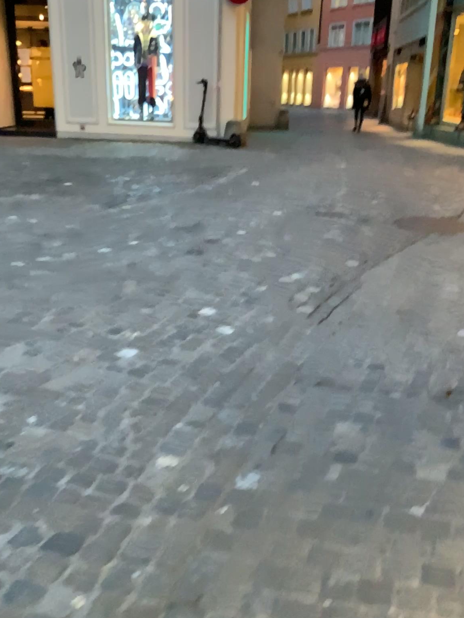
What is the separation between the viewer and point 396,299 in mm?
3872

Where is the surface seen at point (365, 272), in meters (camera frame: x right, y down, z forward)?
(0.93, -0.26, 4.45)

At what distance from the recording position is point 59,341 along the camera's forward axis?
3.16 metres

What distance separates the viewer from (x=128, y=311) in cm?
360

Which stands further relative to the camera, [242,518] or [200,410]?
[200,410]

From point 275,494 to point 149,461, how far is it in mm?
467

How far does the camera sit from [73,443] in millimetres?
2288

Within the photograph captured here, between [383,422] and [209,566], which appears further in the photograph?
[383,422]

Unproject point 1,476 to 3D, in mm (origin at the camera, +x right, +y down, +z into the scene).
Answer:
(-750, 547, 2084)

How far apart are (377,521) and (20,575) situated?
39.7 inches

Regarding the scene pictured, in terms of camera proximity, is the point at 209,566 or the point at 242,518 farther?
the point at 242,518

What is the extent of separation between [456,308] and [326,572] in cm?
236

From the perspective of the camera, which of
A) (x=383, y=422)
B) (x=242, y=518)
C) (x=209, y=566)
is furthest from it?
(x=383, y=422)

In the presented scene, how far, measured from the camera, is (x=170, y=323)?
345cm

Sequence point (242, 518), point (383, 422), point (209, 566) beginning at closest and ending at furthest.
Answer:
point (209, 566) → point (242, 518) → point (383, 422)

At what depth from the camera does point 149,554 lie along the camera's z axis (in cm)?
176

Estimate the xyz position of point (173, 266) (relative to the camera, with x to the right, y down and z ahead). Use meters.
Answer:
(-0.41, -0.30, 4.48)

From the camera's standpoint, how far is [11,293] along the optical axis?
12.8 ft

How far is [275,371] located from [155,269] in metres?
1.74

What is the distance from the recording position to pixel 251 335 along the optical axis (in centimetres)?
333

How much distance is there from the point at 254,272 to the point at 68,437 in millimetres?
2343

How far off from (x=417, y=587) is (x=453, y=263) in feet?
11.1

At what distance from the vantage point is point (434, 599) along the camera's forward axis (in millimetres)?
1562
